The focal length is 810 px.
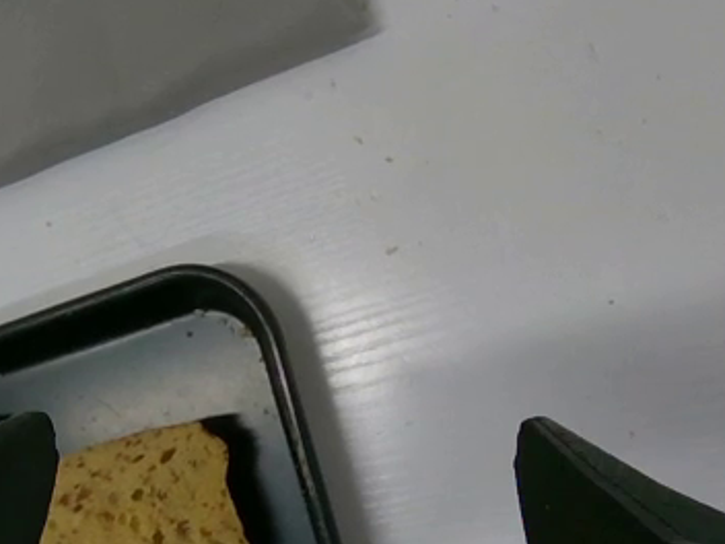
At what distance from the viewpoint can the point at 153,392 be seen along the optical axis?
321mm

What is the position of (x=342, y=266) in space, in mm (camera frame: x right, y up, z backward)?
(-8, 2, -308)

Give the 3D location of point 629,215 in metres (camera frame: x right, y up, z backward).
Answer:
(0.092, 0.019, -0.287)

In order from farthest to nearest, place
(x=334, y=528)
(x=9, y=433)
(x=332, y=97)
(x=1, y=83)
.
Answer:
(x=1, y=83) → (x=332, y=97) → (x=334, y=528) → (x=9, y=433)

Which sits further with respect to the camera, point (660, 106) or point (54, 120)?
point (54, 120)

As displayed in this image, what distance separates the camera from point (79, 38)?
0.327 meters

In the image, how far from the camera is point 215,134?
0.323 m

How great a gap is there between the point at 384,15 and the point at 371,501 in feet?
0.598

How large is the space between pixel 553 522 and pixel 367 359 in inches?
7.15

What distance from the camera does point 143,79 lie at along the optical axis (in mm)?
319

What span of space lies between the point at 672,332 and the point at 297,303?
0.441ft

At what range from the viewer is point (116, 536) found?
0.924ft

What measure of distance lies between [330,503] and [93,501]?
88 millimetres

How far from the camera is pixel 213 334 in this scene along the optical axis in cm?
31.7

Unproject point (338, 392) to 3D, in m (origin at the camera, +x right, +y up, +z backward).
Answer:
(-0.009, -0.046, -0.305)

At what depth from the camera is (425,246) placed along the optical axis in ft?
0.991

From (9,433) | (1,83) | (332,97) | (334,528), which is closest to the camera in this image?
(9,433)

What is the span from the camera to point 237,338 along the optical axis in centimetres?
31.5

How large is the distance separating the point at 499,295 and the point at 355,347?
0.056 meters

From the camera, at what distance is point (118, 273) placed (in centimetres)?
32.9

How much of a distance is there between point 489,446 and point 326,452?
0.200 ft

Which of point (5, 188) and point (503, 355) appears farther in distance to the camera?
point (5, 188)
